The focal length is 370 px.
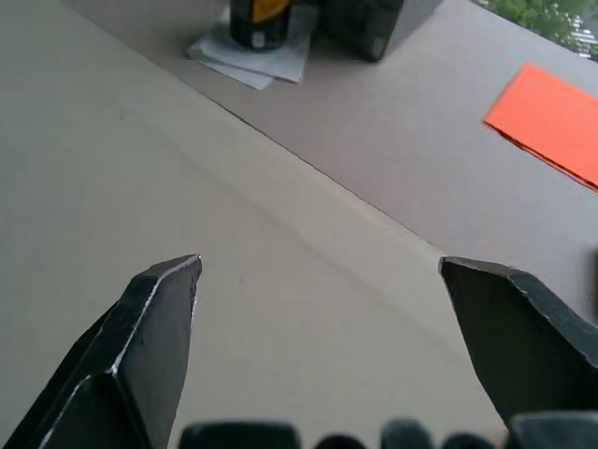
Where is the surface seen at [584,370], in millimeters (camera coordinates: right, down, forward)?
(48, 25, 61)

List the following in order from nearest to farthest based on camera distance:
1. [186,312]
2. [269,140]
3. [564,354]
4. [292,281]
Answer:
1. [564,354]
2. [186,312]
3. [292,281]
4. [269,140]

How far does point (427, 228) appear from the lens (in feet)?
0.948

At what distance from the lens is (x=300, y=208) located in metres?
0.273

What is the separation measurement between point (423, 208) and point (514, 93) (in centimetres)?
21.7

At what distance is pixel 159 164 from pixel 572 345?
0.263 metres

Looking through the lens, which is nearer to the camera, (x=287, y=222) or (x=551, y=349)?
(x=551, y=349)

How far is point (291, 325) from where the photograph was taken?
0.221 metres

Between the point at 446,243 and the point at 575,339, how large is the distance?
0.234 meters

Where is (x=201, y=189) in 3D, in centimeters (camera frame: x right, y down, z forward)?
(-7.0, -2.4, 26.4)

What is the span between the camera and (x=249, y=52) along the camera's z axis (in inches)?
13.92

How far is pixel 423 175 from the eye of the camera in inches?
12.53

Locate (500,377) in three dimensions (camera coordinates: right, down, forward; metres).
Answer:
(0.042, 0.032, 0.075)

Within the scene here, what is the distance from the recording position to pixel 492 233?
296mm

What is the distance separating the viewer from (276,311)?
225mm

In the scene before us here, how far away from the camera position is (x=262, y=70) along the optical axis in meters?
0.346

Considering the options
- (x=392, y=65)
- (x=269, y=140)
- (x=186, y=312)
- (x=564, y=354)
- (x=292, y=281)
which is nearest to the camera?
(x=564, y=354)

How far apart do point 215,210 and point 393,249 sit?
5.20 inches

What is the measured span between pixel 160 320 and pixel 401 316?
196 mm

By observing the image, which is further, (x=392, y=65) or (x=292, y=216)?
(x=392, y=65)

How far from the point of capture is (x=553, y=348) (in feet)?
0.201

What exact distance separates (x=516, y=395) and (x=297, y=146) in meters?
0.260

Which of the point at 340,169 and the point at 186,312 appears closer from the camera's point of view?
the point at 186,312
